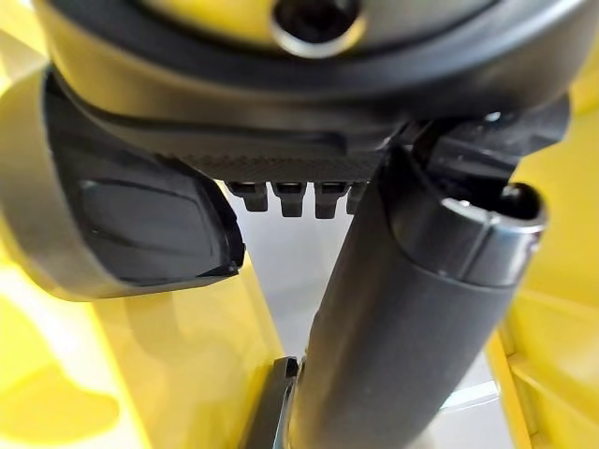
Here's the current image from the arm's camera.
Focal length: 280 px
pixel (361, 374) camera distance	73 millimeters
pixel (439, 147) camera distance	53 millimeters
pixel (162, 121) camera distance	56 millimeters
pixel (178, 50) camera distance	46 millimeters
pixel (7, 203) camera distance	133 millimeters
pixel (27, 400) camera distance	118 millimeters
